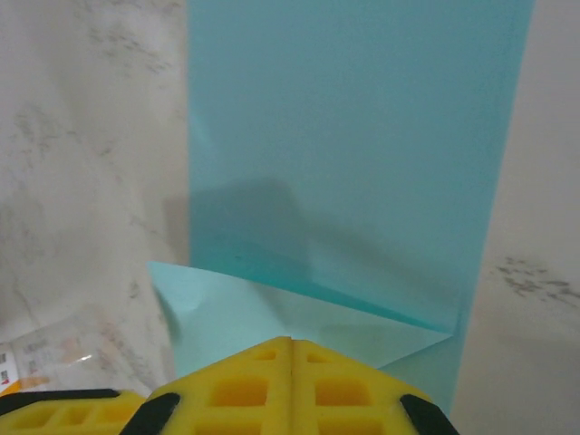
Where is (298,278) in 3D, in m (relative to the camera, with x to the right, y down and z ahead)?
(0.003, 0.017, 0.105)

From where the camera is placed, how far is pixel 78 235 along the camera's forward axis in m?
0.22

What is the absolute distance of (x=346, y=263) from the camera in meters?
0.09

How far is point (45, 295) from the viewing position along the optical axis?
295 millimetres

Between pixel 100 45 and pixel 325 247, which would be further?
pixel 100 45

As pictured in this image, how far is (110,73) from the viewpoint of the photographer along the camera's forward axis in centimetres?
16.3

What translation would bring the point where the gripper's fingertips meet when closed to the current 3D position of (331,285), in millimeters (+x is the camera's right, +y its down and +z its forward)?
(11, -18, 4)

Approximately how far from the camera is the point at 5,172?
323mm

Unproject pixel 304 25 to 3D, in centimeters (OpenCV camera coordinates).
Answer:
(0.4, -5.0, 9.0)

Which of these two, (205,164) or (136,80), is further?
(136,80)

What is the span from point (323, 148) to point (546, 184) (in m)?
0.05

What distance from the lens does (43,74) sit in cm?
22.1

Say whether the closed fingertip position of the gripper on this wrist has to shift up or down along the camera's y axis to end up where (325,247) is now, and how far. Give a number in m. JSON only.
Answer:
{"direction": "up", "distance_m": 0.029}

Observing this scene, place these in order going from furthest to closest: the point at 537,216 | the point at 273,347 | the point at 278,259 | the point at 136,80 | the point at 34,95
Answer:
the point at 34,95
the point at 136,80
the point at 278,259
the point at 273,347
the point at 537,216

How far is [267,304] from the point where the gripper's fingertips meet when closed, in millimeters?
24

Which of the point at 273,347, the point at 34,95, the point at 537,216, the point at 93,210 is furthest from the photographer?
the point at 34,95

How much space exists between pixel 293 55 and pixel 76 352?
271 millimetres

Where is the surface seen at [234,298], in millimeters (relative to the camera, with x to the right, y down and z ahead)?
(-19, 27, 125)

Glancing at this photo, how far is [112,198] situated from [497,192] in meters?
0.17

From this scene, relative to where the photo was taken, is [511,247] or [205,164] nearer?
[511,247]

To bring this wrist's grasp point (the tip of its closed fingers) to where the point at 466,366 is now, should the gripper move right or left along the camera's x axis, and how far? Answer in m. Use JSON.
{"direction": "right", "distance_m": 0.038}

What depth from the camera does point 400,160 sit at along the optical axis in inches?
3.12

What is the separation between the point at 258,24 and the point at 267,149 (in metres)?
0.04

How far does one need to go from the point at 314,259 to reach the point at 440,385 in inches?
1.69

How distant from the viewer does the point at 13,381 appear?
16.63 inches

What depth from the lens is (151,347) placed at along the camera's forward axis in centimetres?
17.7

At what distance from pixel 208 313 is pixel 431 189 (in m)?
0.10
